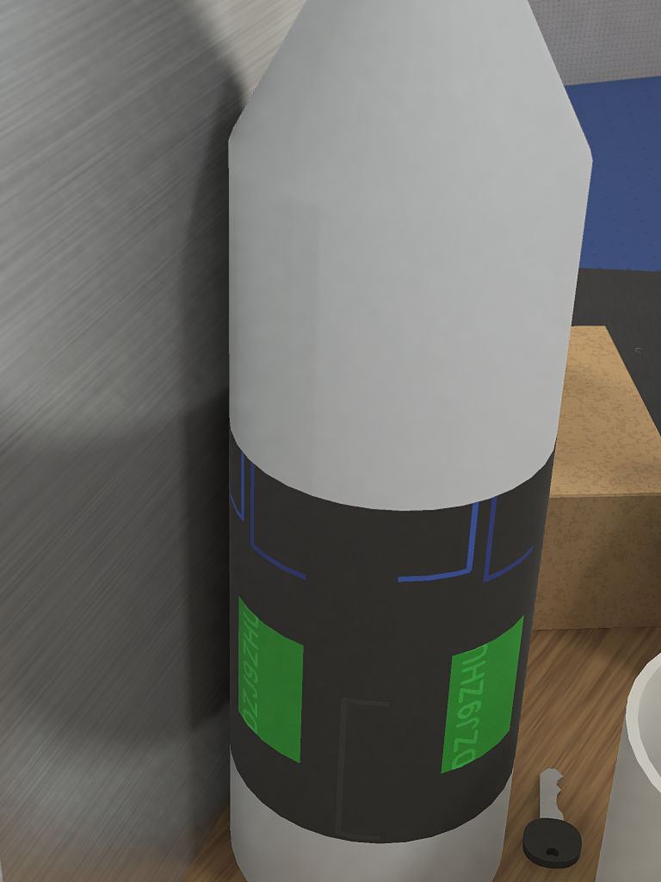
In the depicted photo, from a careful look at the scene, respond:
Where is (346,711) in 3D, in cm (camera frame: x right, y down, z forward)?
(0.4, 7.3, 41.4)

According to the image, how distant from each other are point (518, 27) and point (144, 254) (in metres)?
0.10

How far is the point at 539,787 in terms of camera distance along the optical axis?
1.690 ft

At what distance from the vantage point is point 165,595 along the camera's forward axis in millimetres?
411

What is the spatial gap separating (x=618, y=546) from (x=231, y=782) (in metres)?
0.18

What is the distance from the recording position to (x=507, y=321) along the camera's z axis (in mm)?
357

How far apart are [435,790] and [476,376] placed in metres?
0.13

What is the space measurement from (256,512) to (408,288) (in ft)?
0.28

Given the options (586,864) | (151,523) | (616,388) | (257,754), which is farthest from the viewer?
(616,388)

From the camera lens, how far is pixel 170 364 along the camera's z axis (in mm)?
381

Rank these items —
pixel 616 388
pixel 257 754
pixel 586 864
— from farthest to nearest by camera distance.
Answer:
pixel 616 388 → pixel 586 864 → pixel 257 754

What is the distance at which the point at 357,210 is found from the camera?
0.34 metres

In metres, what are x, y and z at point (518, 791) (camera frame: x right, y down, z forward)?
(0.063, 0.117, 0.513)

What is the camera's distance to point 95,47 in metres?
0.31

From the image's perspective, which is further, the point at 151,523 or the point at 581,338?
the point at 581,338

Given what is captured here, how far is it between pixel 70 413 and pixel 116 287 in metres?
0.03

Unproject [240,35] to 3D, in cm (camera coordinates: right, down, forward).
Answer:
(-2.2, -9.9, 37.7)

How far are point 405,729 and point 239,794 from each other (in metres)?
0.07

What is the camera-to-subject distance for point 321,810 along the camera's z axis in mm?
435

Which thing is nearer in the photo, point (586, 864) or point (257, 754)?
point (257, 754)

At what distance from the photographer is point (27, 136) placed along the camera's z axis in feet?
0.96

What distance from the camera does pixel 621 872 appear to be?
39.4cm

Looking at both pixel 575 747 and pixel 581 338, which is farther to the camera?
pixel 581 338
